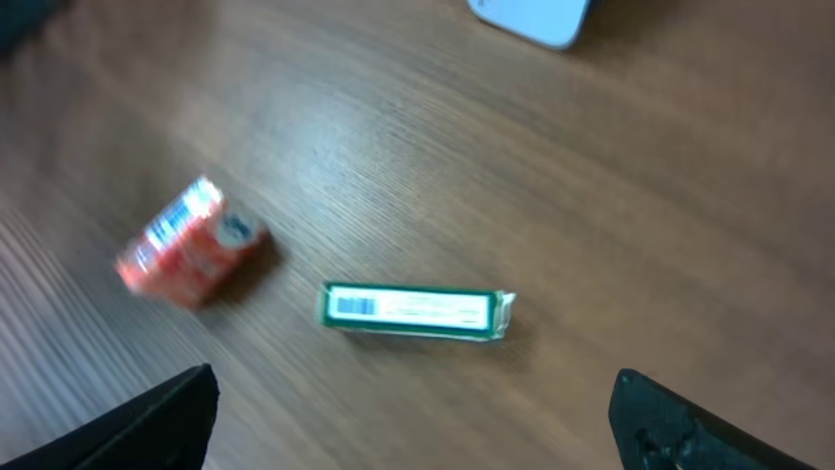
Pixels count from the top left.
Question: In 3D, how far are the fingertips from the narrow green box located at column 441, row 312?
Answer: 118mm

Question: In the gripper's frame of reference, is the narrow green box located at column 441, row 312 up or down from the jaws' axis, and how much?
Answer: down: 52mm

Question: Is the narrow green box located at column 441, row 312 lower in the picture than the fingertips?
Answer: no

